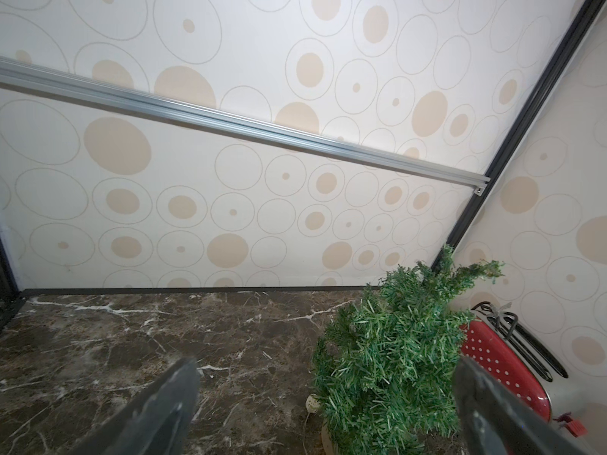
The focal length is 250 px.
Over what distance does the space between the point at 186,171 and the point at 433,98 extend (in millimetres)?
616

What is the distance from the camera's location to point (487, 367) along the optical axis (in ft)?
1.710

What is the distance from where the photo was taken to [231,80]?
0.507 meters

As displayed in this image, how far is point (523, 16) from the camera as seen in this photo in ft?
1.858

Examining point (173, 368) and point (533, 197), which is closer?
point (173, 368)

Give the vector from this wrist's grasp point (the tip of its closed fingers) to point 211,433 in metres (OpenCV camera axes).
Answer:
(-0.163, 0.278, 0.354)

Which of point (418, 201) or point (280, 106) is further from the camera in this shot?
point (418, 201)

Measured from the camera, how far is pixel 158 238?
64.3 cm

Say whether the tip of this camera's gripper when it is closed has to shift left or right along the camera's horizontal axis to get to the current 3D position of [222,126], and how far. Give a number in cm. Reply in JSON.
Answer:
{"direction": "left", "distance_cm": 16.4}

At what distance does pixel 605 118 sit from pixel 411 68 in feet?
1.577

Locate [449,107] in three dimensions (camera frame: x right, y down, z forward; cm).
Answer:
(38.8, -29.8, 64.1)

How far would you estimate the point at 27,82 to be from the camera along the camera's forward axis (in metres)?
0.427

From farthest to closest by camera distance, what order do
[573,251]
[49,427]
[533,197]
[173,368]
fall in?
[533,197]
[573,251]
[49,427]
[173,368]

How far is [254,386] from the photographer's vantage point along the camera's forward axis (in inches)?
20.77

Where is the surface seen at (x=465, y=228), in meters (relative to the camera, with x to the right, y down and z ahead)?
(0.578, 0.004, 0.857)

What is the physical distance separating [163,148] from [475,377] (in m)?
0.608

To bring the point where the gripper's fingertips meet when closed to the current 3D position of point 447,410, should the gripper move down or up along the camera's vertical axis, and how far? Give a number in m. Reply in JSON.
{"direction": "down", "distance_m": 0.153}

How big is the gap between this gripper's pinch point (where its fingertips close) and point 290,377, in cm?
53.0

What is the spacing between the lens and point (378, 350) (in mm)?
309

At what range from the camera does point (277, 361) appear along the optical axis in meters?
0.580

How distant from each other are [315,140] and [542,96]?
2.189 feet

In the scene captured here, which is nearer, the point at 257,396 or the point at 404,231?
the point at 257,396

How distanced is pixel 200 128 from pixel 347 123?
1.060 ft

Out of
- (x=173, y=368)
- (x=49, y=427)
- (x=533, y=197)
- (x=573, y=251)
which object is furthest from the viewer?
(x=533, y=197)

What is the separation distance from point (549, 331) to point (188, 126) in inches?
39.03

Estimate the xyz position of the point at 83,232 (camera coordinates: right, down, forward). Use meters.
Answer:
(-0.470, 0.009, 0.592)

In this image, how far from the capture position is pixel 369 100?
587mm
